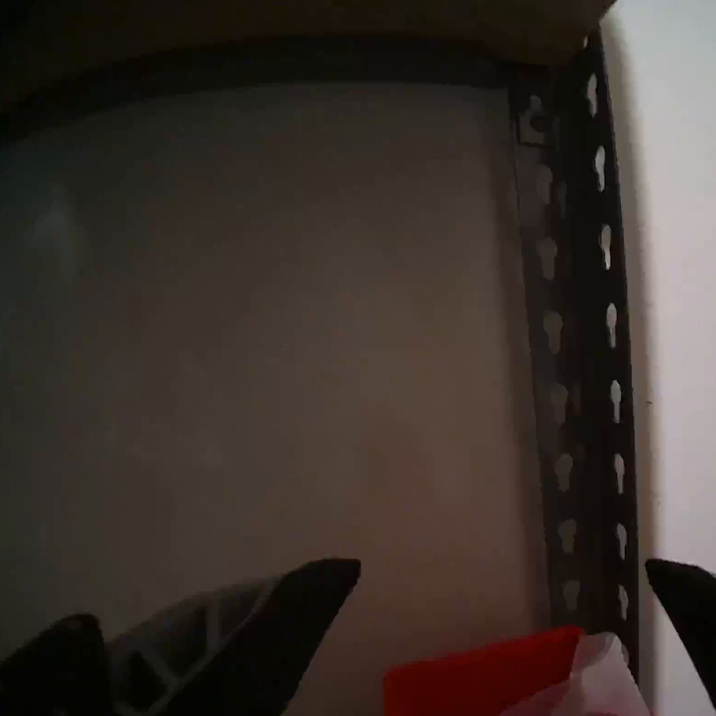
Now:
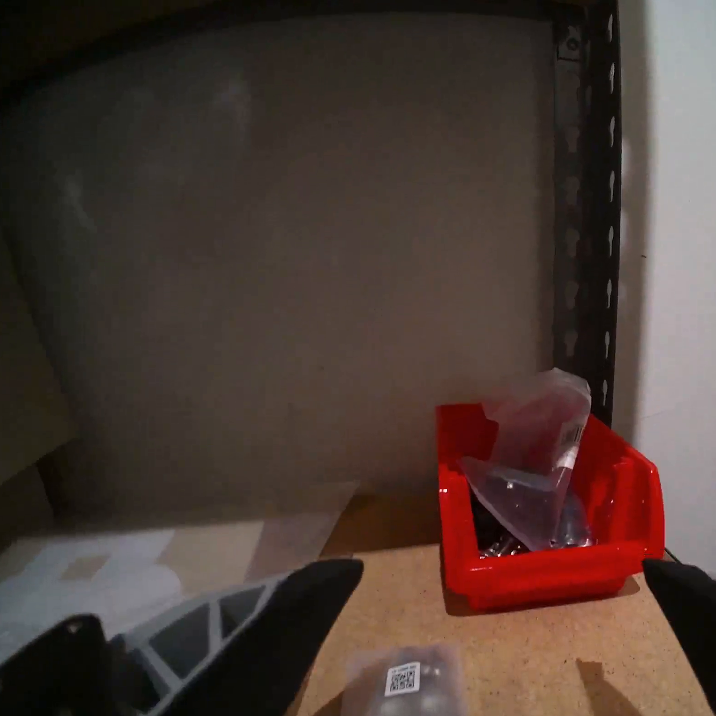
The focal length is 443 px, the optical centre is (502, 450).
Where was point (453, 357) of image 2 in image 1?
[403, 575]
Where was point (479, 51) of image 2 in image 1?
[408, 138]
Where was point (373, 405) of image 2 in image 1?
hidden
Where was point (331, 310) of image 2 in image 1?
[212, 532]
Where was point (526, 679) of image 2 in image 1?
out of view
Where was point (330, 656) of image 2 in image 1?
out of view
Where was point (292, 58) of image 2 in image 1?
[132, 163]
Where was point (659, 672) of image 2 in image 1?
out of view
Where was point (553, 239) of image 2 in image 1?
[531, 398]
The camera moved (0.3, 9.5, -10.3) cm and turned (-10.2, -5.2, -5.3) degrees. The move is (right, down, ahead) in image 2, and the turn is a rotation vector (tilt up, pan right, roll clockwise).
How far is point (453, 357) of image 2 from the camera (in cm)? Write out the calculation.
In image 1: (403, 575)
Lens distortion: small
Corrected for the turn = (403, 575) rotated by (10.2, 5.2, 5.3) degrees = (440, 485)
Disparity in y = 485 - 357 = 128 px
Pixels from centre = 485 - 450 = 35 px
Depth = (focal length * move down - pixels from centre * move ahead) / disparity = (443 * 9.5 - 35 * (-10.3)) / 128 = (4208.5 - (-360.5)) / 128 = 4569 / 128 = 35.7 cm
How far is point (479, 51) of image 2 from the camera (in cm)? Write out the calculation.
In image 1: (408, 138)
Lens distortion: too large to triangulate
Depth by eye ~ 27.8 cm
